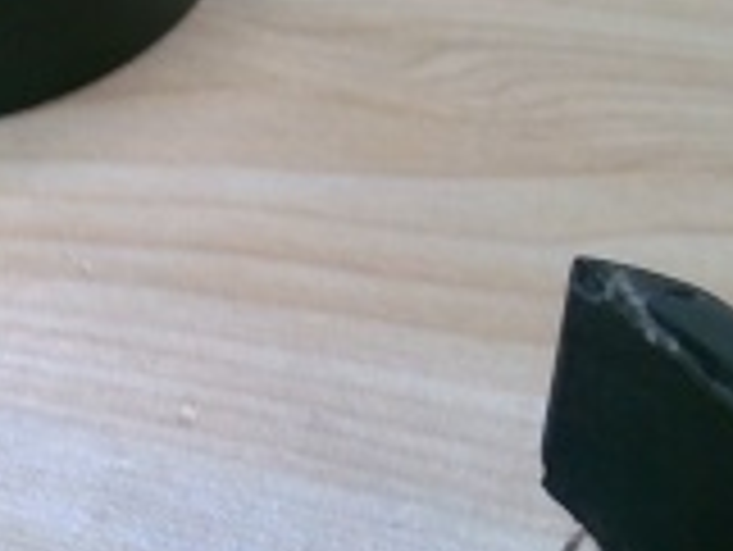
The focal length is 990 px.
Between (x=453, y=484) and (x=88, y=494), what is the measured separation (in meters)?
0.053

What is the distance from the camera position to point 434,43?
218 mm

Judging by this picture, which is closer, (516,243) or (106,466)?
(106,466)

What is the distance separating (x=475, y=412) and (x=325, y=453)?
0.082 ft

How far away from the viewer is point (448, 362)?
0.540 feet

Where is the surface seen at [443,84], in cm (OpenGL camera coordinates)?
(1.4, 3.9, -20.9)

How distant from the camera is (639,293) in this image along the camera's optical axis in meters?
0.095

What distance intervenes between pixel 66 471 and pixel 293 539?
34 mm

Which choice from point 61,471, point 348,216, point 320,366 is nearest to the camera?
point 61,471

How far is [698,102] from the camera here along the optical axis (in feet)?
0.712

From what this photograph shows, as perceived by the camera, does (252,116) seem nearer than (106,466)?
No

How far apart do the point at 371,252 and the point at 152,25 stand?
68 millimetres

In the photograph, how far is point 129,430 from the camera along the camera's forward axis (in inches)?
5.74

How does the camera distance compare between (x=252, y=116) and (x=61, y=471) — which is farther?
(x=252, y=116)

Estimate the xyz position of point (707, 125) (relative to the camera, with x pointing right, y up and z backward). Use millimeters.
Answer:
(65, 29, -212)

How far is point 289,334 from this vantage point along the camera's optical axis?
163 millimetres

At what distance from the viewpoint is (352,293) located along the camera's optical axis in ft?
0.558

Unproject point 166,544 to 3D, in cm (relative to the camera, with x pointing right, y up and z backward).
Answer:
(-2.8, -3.8, -13.5)

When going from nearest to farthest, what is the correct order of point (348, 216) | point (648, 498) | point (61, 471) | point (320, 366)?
point (648, 498) < point (61, 471) < point (320, 366) < point (348, 216)

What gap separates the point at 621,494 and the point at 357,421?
0.065 metres

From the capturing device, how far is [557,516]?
15.0 centimetres

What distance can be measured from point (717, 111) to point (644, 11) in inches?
1.30

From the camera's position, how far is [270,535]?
0.140 metres
